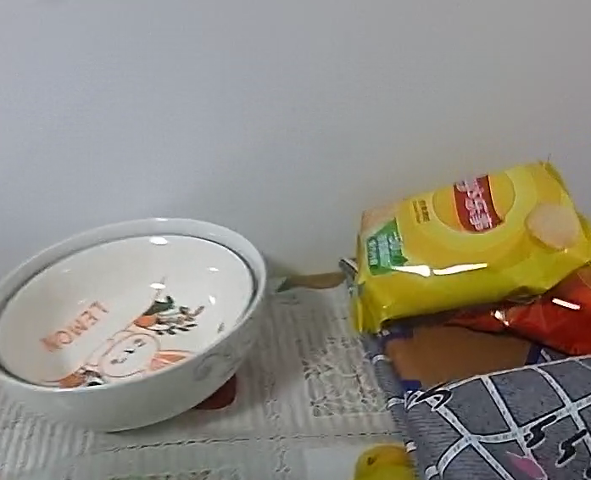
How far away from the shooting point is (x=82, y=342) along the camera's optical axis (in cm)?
35.9

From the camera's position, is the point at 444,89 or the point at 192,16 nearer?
the point at 192,16

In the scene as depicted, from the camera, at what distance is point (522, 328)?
349mm

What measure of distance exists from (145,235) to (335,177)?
16.0 centimetres

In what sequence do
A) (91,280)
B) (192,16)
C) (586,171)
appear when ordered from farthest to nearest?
(586,171) > (91,280) > (192,16)

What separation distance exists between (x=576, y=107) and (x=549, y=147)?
5.0 cm

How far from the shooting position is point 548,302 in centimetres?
34.0

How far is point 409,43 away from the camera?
391mm

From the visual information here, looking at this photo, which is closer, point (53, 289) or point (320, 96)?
point (53, 289)

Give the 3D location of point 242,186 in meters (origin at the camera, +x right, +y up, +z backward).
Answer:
(-0.042, 0.044, -0.423)

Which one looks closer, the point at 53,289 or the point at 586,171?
the point at 53,289

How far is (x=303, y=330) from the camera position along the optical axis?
387 mm

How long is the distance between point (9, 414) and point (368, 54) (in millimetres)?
374

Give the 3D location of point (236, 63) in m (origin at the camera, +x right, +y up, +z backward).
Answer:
(-0.041, 0.136, -0.379)

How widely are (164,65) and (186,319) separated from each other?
0.193 m

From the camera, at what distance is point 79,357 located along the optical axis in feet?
1.129

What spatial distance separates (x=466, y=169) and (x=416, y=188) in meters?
0.050

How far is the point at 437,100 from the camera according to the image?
0.416 meters

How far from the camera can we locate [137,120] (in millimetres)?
385

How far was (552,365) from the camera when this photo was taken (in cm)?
29.0

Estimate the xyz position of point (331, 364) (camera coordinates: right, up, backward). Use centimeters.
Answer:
(2.6, -8.4, -35.2)

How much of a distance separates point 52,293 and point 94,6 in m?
0.221

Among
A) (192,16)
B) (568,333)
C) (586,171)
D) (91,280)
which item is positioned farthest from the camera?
(586,171)
